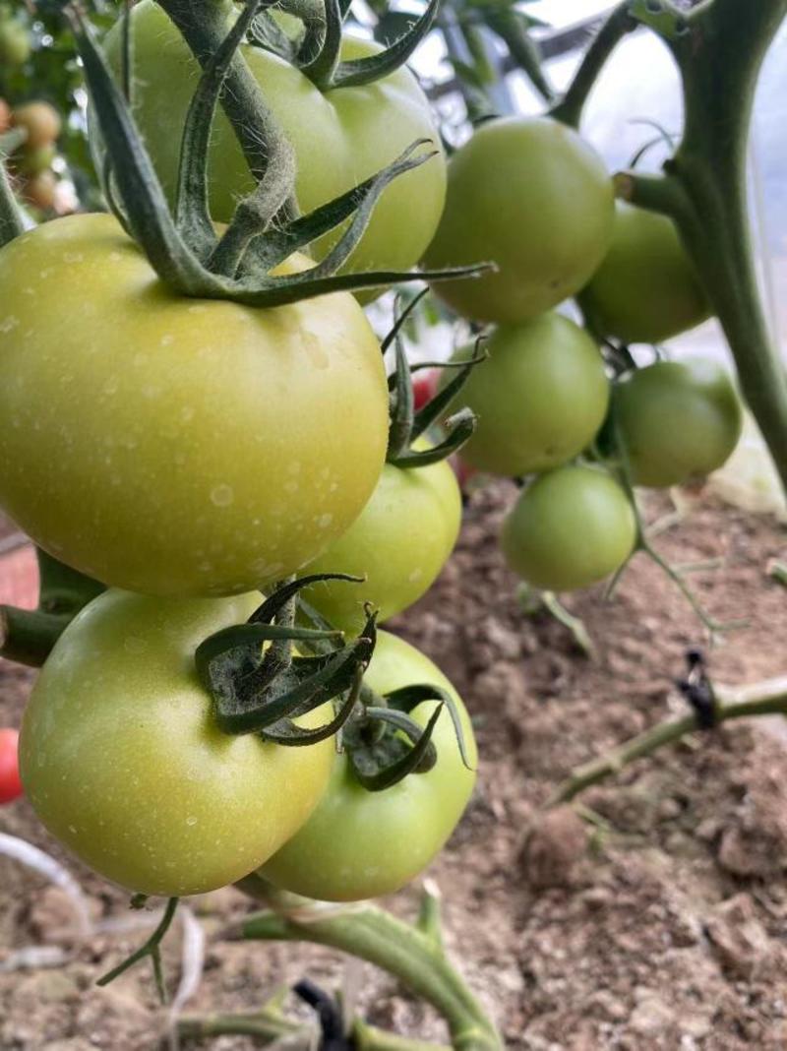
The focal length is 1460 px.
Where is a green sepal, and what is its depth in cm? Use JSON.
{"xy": [332, 218], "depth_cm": 29.0}
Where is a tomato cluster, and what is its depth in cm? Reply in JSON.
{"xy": [561, 360], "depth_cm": 59.0}
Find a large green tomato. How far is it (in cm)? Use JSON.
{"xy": [156, 753], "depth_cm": 32.0}
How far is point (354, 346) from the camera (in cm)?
28.9
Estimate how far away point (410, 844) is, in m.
0.406
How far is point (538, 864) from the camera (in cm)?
82.9
